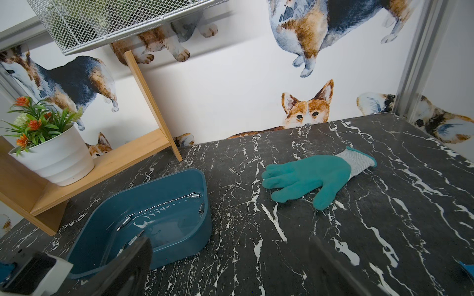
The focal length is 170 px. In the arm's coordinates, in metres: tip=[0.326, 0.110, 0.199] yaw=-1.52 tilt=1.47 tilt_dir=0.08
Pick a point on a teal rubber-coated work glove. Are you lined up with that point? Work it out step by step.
Teal rubber-coated work glove: pixel (300, 176)
Spot straight below the gripper: below the image
Offset right in the image ≈ 0.105 m
Offset up in the image ≈ 0.211 m
Image right, in the arm's axes = (cos(yaw), sin(yaw)) = (cos(-1.52), sin(-1.52)) = (0.051, -0.999)
Image up, in the arm's axes = (-sin(yaw), cos(yaw)) = (0.999, 0.051)
Move = offset right × image right + offset up × image up = 0.105 × (0.051, -0.999) + 0.211 × (0.999, 0.051) = (0.216, -0.094) m
New position = tip + move = (0.326, 0.110) + (0.216, -0.094) = (0.542, 0.016) m
Distance to move = √(0.216² + (-0.094)²) = 0.236 m
Lined up (within 0.02 m)? 0.236 ≥ 0.02, so no
